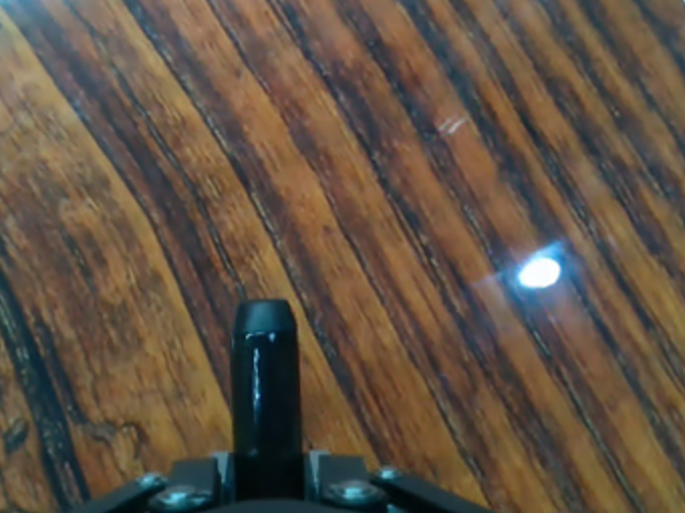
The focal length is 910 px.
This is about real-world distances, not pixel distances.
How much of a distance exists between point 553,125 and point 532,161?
1.6 centimetres

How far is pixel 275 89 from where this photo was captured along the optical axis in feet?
1.057

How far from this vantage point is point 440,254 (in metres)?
0.321

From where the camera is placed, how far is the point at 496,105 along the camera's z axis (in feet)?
1.087

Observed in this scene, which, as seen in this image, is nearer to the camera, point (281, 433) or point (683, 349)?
point (281, 433)

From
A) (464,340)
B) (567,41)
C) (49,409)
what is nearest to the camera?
(49,409)

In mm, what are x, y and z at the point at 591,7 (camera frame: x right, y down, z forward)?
(92, -93, 341)

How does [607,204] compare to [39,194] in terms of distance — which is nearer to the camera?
[39,194]

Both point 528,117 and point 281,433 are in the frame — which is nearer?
point 281,433

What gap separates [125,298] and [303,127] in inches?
3.39

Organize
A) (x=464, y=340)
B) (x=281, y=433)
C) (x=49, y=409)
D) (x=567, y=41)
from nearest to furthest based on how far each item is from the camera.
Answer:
(x=281, y=433) < (x=49, y=409) < (x=464, y=340) < (x=567, y=41)

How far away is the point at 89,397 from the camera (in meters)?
0.298

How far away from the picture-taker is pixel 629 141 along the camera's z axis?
0.335 metres

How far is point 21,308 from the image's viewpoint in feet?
0.981

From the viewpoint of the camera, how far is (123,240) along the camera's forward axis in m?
0.307

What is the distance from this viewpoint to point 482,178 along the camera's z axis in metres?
0.327

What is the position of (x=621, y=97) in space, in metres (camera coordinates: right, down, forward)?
(0.101, -0.058, 0.338)

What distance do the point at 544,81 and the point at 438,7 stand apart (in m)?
0.047

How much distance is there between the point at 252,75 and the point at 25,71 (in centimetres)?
8.0

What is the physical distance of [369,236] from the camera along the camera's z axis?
12.54 inches

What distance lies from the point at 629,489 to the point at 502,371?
0.057 meters

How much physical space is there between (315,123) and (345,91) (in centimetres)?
1.6

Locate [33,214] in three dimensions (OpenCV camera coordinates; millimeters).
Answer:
(-106, -14, 305)
